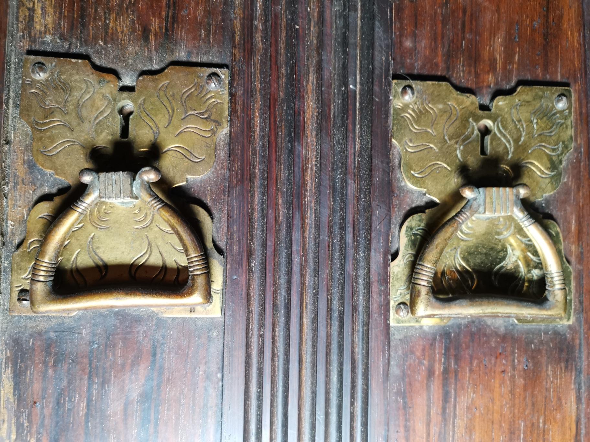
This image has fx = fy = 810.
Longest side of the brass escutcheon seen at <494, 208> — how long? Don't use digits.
seven centimetres
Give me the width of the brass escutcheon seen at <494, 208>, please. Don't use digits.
five centimetres
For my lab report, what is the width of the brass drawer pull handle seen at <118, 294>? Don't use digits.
five centimetres
